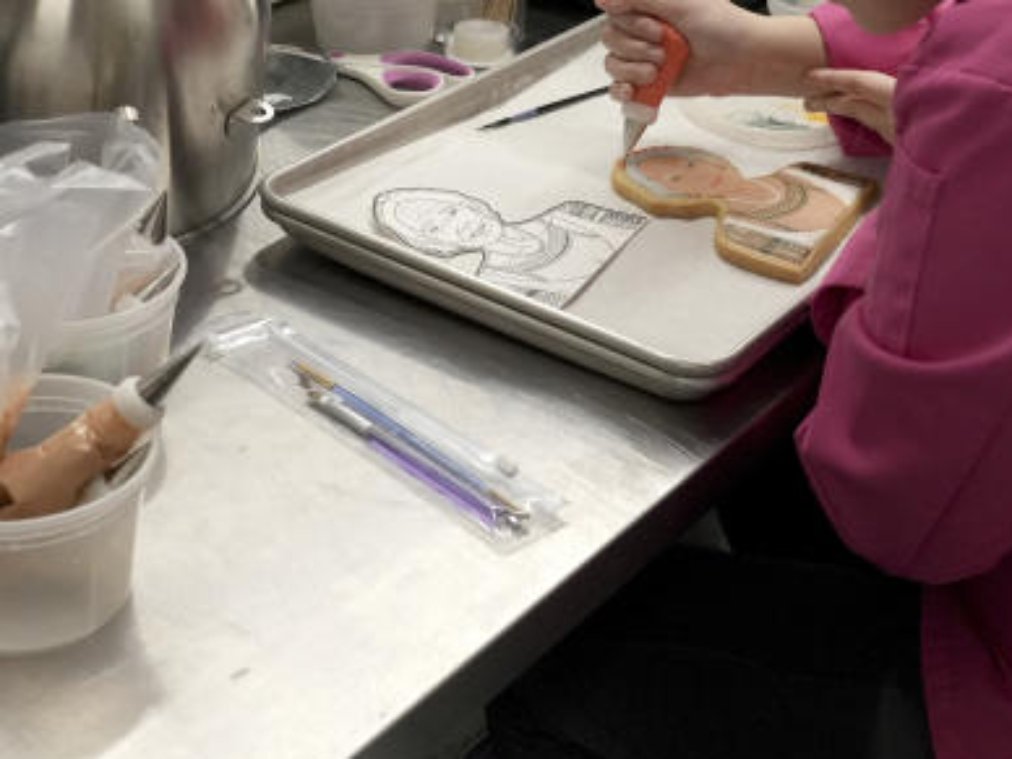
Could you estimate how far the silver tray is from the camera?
45 inches
